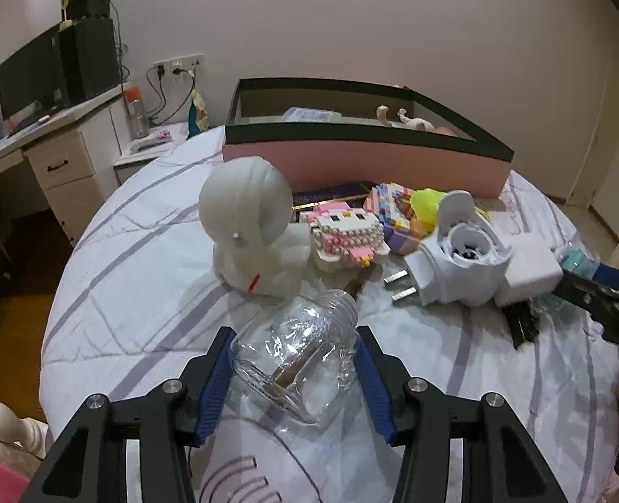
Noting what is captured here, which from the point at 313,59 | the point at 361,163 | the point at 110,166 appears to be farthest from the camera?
the point at 313,59

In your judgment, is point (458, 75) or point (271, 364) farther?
point (458, 75)

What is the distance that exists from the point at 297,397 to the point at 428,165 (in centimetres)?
20.0

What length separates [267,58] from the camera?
102.7 centimetres

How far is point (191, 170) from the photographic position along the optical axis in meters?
0.232

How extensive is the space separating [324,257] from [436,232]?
0.207 feet

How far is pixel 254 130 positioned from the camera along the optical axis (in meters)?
0.168

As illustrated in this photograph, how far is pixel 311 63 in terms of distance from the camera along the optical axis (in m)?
1.083

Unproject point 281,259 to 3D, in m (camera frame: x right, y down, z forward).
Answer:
(-0.013, 0.004, 0.128)

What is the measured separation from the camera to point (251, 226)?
4.22 inches

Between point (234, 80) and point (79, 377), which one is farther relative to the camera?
point (234, 80)

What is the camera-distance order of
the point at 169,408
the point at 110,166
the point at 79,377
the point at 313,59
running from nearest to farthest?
the point at 169,408
the point at 79,377
the point at 110,166
the point at 313,59

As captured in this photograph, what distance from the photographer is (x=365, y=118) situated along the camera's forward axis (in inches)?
15.06

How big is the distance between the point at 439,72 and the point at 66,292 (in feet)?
5.628

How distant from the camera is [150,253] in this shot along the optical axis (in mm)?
152

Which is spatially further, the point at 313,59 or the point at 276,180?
the point at 313,59

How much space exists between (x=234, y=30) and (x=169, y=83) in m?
0.393

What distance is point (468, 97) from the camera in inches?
50.33

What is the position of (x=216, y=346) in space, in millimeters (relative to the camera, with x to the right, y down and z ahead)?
(-35, 36, 95)

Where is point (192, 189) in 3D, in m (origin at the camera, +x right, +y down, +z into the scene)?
(-0.095, -0.052, 0.207)

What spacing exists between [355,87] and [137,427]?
444 millimetres

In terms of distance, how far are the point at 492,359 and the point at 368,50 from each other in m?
1.428

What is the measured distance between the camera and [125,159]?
87.8 cm
